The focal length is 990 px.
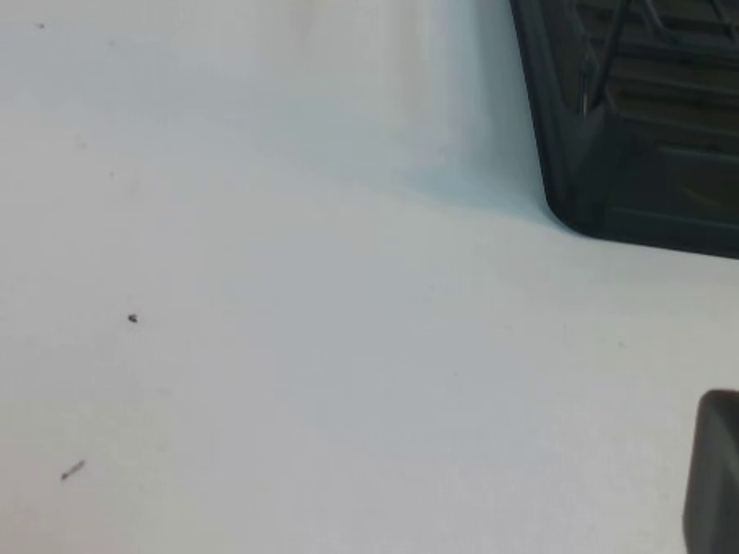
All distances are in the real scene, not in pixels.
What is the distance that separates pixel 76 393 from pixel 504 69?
24.8 centimetres

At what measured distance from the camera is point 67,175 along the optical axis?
347 mm

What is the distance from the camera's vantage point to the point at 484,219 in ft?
1.17

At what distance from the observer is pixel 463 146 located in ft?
1.28

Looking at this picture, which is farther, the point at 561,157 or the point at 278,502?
the point at 561,157

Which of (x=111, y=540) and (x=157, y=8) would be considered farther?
(x=157, y=8)

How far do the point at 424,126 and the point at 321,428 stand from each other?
0.16m

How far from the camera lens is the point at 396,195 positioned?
0.36 meters

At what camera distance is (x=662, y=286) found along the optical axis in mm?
339

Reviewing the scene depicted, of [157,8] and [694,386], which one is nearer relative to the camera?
[694,386]

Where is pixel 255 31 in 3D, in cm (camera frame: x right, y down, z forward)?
(-5.0, -10.8, 43.5)

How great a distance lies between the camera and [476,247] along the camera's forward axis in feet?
1.13

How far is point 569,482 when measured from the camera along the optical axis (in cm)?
27.3

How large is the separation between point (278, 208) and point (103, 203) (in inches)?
2.31

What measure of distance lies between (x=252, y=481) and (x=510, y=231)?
141 mm

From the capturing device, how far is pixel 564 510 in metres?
0.27

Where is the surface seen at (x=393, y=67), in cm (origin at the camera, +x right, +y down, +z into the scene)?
(1.0, -9.1, 42.8)

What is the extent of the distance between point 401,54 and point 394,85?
2.8 cm

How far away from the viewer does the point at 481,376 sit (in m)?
0.30

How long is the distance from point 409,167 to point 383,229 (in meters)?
0.04

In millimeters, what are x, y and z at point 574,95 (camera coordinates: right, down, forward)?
(76, -68, 366)
